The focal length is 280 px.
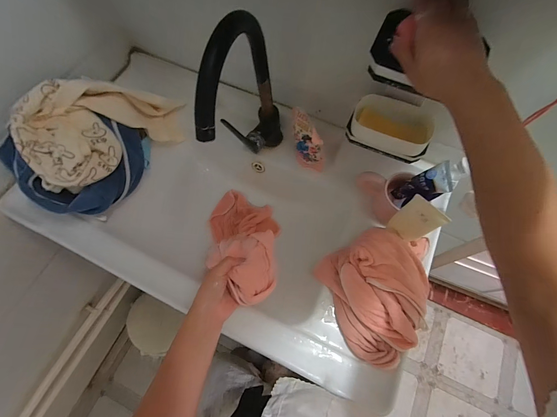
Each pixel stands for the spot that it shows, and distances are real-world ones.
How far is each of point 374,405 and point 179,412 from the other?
0.28 m

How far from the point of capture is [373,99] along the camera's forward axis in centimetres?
45.0

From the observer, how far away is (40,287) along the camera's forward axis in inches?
27.75

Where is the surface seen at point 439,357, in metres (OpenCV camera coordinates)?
(0.662, 0.614, 1.141)

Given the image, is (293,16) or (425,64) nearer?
(425,64)

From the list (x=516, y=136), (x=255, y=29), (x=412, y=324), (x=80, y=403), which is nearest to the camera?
(x=516, y=136)

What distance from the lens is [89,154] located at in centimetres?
46.2

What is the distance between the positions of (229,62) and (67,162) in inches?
13.80

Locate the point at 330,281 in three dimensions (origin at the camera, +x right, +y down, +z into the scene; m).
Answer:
(0.094, 0.133, 0.503)

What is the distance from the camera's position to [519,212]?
0.847 ft

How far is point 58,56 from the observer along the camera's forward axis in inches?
21.54

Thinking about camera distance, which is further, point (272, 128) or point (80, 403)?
point (80, 403)

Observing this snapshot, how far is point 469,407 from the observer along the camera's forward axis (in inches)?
39.89

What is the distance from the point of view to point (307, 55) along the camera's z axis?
0.57 meters

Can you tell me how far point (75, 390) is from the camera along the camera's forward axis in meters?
1.02

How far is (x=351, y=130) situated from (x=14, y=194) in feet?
2.14

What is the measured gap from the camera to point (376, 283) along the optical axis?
1.415 ft

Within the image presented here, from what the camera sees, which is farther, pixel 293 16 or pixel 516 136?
pixel 293 16

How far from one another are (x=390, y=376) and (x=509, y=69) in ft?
1.59

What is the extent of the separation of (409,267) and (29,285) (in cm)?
85.0

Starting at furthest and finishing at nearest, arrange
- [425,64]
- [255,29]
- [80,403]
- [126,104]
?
[80,403] → [126,104] → [255,29] → [425,64]

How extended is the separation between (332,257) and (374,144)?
0.22m

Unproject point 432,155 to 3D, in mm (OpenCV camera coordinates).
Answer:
(317, -109, 572)
